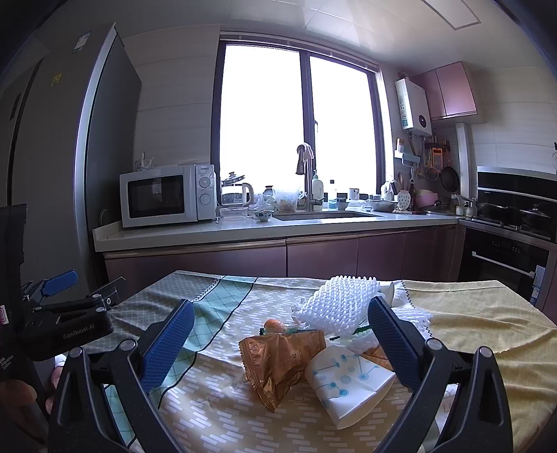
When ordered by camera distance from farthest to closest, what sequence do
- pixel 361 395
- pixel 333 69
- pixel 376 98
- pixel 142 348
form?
pixel 376 98 > pixel 333 69 > pixel 361 395 > pixel 142 348

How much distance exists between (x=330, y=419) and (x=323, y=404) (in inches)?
1.28

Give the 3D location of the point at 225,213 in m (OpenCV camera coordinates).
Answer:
(-0.281, -0.149, 1.082)

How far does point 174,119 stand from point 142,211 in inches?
26.91

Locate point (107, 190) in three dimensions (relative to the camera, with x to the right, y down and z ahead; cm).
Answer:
(-79.4, -23.9, 72.9)

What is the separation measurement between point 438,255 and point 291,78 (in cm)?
174.5

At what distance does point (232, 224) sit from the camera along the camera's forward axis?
850 mm

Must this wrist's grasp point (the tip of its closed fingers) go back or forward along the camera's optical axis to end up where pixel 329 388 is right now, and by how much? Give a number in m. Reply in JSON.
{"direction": "forward", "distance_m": 0.028}

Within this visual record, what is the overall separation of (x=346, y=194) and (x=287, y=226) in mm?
889

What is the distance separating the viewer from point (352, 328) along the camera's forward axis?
0.675ft

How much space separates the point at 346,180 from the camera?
1594 millimetres

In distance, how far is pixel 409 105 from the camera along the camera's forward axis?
137.9cm

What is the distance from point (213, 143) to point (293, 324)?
128.8 cm

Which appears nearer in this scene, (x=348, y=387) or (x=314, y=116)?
(x=348, y=387)

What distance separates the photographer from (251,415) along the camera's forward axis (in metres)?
0.164

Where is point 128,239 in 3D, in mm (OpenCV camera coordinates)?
(-552, -7, 637)

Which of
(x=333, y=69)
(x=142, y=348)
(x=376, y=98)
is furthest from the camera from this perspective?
(x=376, y=98)

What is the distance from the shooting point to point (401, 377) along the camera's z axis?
65 mm

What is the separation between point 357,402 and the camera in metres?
0.133

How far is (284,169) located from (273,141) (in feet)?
0.739

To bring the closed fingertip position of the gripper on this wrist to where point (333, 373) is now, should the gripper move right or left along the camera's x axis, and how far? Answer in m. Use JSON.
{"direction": "right", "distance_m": 0.050}

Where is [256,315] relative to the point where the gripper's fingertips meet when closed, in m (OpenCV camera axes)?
(-0.043, 0.096, 0.237)

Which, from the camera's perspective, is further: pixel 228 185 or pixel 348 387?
pixel 228 185

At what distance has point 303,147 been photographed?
1.122 m

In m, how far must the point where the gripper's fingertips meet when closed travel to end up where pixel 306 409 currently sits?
0.144

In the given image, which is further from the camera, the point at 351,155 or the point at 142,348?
the point at 351,155

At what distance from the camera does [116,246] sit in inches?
24.60
